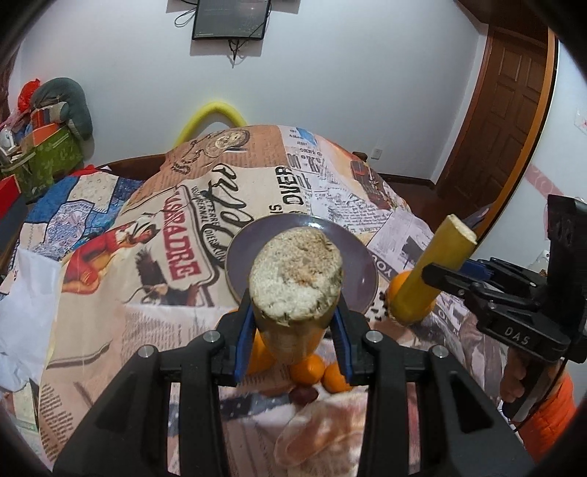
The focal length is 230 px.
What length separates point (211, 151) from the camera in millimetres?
516

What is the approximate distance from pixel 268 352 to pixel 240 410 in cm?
6.5

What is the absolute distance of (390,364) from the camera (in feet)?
0.202

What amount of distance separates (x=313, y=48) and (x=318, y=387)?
153.5 centimetres

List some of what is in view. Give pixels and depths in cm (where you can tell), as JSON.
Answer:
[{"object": "newspaper-print cloth", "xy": [165, 235], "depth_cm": 27.4}, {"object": "purple plate", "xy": [352, 241], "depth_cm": 32.7}, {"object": "wooden door", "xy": [506, 121]}, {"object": "dark red small fruit", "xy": [304, 394], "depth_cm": 16.5}]

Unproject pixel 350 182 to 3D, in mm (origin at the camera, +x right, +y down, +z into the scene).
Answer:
(141, -136, 541)

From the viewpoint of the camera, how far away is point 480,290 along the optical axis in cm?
11.4

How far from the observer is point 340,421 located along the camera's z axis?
0.138 meters

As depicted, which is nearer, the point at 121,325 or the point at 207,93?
the point at 121,325

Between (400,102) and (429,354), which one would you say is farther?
(400,102)

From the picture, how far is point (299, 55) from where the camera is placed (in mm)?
1037

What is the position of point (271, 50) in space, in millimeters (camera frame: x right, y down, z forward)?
(-135, -1084, 975)

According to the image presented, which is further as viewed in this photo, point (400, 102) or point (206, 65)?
point (400, 102)

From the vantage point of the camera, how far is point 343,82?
1224 millimetres

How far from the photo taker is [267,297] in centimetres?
7.6

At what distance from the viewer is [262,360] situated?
0.553ft

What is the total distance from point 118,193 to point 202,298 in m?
0.707

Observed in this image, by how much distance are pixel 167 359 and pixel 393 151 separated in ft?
6.746
